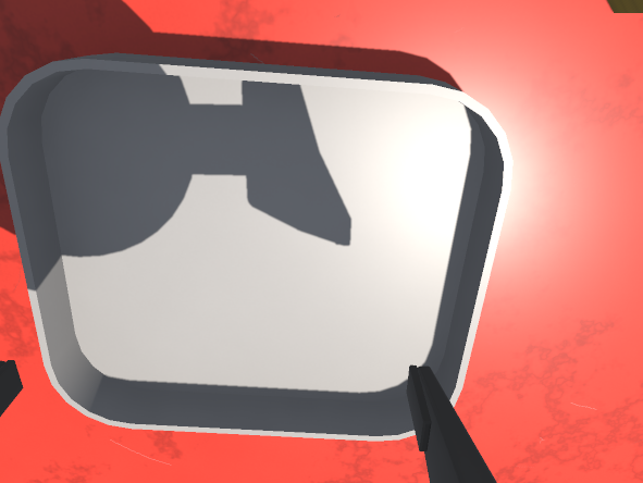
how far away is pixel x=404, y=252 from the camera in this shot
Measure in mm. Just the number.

157

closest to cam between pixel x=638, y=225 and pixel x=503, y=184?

pixel x=503, y=184

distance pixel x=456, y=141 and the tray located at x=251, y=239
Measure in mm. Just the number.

68

